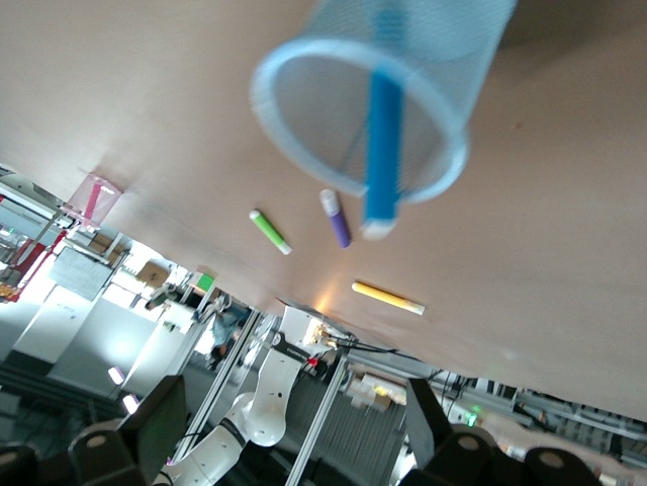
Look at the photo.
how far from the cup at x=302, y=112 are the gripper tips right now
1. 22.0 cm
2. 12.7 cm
2. 12.7 cm
